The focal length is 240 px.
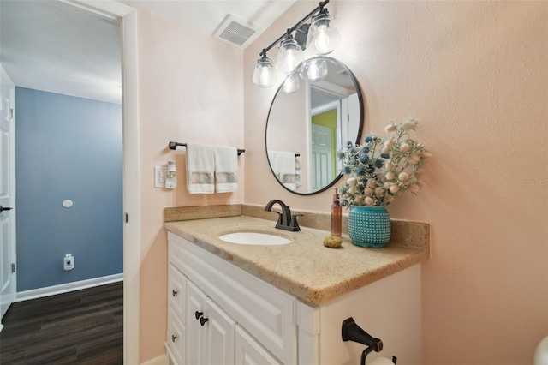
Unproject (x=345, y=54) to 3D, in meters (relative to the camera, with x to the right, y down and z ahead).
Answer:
(0.33, -0.60, 1.10)

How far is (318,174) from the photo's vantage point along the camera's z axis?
3.93 ft

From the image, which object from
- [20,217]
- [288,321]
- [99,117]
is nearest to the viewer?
[288,321]

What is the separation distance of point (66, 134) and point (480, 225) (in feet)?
10.9

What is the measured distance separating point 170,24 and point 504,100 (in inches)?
68.4

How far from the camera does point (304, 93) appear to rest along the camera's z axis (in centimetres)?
132

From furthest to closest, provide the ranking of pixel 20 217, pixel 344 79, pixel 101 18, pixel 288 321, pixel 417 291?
pixel 20 217 > pixel 101 18 > pixel 344 79 > pixel 417 291 > pixel 288 321

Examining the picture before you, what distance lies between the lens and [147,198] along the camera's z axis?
54.6 inches

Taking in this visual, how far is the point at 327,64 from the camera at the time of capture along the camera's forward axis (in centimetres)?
118

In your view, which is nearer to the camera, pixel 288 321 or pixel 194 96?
pixel 288 321

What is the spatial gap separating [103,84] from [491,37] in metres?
2.81

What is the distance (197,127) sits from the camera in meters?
1.57

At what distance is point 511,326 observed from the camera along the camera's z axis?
26.1 inches

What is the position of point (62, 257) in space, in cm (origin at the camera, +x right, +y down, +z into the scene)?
(-216, 77, 240)

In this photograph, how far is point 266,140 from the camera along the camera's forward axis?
1.56 m

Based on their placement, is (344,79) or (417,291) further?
(344,79)

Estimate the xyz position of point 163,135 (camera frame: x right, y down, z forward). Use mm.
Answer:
(-682, -287, 1446)

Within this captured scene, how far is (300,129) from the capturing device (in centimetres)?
134

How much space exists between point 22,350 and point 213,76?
7.24ft

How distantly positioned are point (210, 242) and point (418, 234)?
0.77m

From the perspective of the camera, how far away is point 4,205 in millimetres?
1966

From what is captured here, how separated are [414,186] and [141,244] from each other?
141 cm

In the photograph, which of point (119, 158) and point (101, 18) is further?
point (119, 158)
